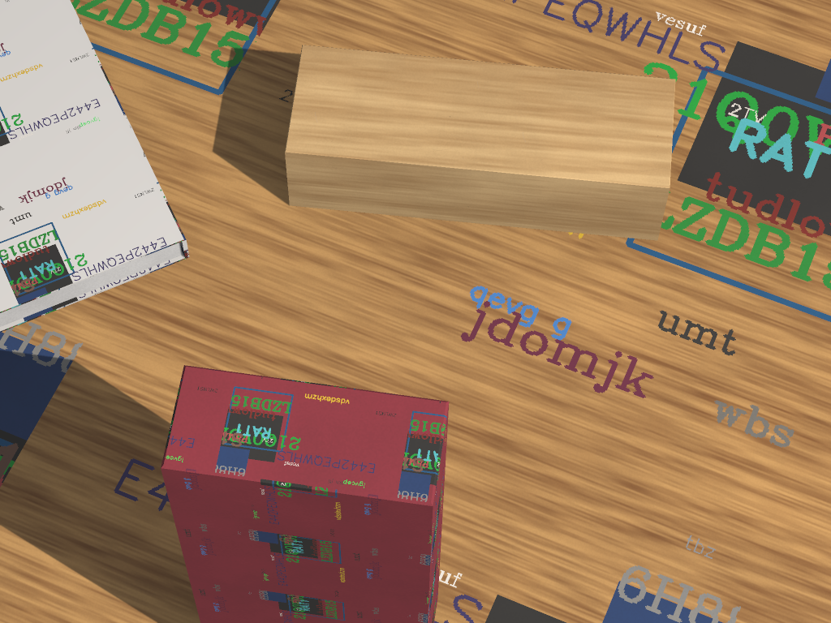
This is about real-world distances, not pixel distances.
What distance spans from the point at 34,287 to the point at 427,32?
227 mm

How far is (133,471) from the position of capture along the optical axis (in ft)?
2.75

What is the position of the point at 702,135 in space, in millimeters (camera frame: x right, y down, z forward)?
(133, -81, 920)

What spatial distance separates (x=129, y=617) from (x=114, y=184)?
0.20 metres

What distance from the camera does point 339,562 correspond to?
2.252 feet

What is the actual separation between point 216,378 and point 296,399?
2.8 centimetres

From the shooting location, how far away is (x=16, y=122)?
90.0cm

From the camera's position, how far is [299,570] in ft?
2.29

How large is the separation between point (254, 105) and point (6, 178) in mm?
120

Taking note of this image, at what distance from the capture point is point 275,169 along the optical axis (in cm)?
90.9

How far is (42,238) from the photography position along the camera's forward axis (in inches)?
34.31

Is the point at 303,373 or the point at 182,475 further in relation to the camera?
the point at 303,373

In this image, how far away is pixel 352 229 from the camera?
0.89m

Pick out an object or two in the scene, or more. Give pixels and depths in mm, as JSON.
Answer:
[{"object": "box", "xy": [306, 499], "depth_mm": 640}]

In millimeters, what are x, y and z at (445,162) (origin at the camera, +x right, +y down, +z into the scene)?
(13, -64, 858)

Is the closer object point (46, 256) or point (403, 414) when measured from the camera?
point (403, 414)

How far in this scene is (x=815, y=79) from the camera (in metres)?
0.94

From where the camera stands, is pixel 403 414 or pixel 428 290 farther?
pixel 428 290
